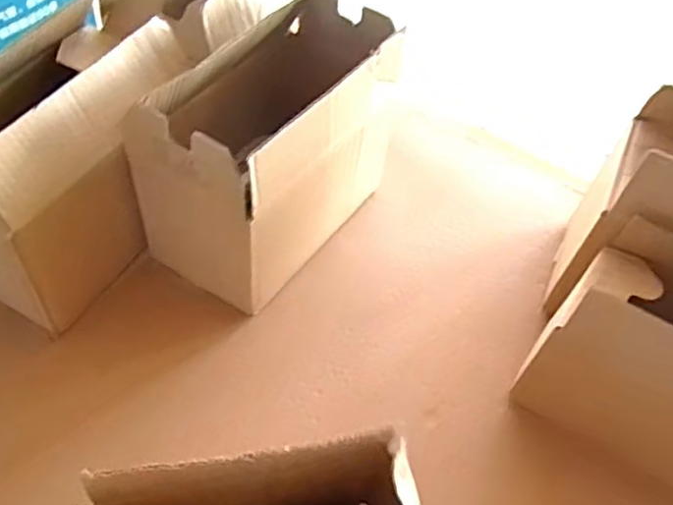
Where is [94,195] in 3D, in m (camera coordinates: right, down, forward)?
(-0.206, -0.049, 0.534)

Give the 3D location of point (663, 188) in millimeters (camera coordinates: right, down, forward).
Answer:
(253, -50, 507)

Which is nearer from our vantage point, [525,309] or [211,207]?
[211,207]

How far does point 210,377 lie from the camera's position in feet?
1.97

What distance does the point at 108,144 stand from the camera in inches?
20.70

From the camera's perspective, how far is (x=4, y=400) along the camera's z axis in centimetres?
55.8

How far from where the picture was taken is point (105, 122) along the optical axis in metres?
0.52

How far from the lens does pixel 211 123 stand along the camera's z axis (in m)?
0.62

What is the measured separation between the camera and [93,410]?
565mm

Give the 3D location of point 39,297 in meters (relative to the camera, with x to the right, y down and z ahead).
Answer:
(-0.258, 0.039, 0.546)

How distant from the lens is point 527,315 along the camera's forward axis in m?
0.68

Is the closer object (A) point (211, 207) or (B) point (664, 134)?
(A) point (211, 207)

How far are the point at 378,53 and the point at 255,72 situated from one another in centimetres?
14.0

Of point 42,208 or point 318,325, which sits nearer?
point 42,208

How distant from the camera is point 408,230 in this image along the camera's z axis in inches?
28.55

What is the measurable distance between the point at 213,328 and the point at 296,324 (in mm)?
82

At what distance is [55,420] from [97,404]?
3.7cm

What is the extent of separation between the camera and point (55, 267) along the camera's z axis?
540mm

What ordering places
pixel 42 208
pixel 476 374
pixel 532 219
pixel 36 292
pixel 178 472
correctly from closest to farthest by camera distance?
pixel 178 472, pixel 42 208, pixel 36 292, pixel 476 374, pixel 532 219

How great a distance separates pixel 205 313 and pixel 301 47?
291 millimetres

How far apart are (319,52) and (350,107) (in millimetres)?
170

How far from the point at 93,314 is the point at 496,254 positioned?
1.413 feet

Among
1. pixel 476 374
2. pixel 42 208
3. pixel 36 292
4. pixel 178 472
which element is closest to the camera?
pixel 178 472
